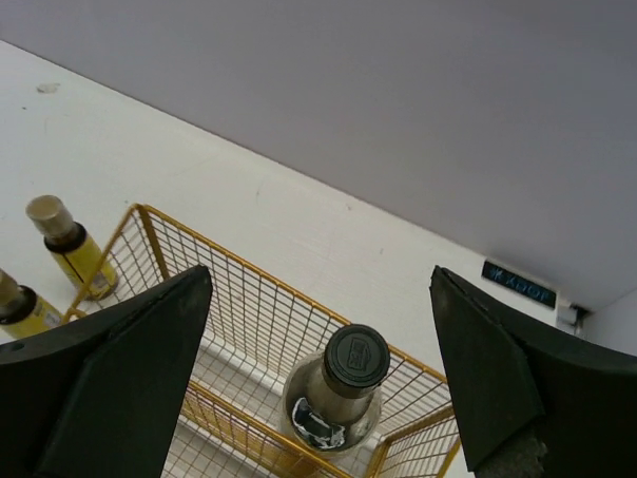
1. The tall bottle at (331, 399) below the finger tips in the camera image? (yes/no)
yes
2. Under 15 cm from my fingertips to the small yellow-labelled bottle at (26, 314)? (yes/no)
no
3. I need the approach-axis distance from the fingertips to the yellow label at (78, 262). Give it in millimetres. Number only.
150
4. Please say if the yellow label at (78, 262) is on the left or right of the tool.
left
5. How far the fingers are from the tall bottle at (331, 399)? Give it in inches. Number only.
4.1
